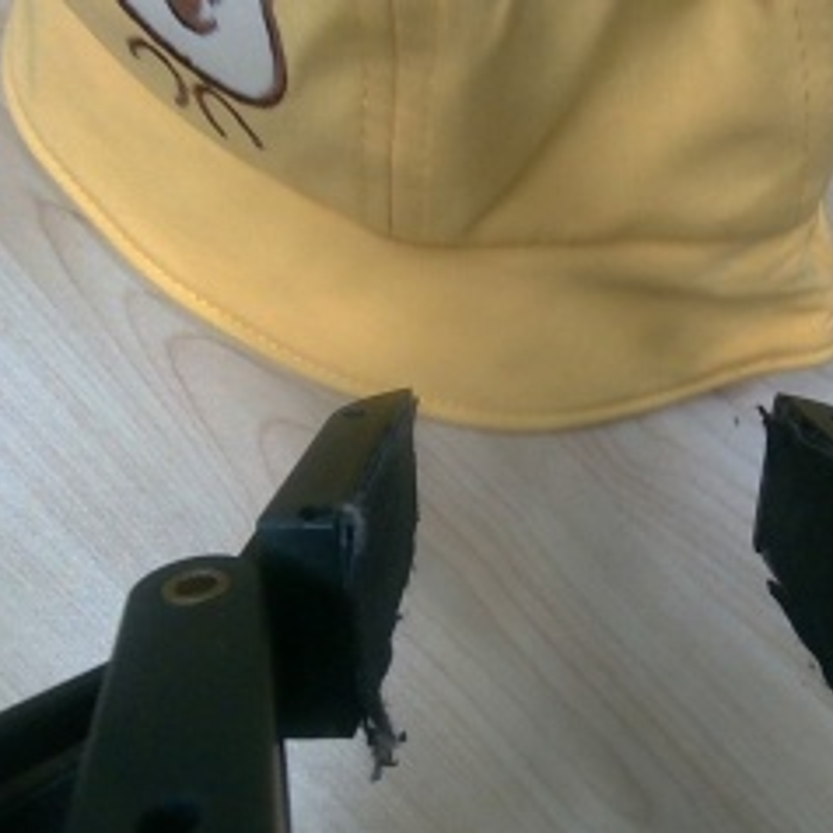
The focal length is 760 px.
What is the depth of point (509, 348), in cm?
17.2
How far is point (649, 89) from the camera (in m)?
0.122
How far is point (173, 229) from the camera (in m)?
0.170
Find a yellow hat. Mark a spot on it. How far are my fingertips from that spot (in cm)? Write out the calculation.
Where the fingertips would meet: pixel (573, 463), depth ≈ 11.2 cm
Yellow hat: pixel (470, 197), depth ≈ 13.6 cm
Ahead = object depth - fingertip depth = 13.6 - 11.2 = 2.4 cm
Right of the fingertips ≈ -1.6 cm
Down from the fingertips ≈ -4.6 cm
Straight-line distance = √(ahead² + right² + down²) = √(2.4² + (-1.6)² + (-4.6)²) = 5.4 cm
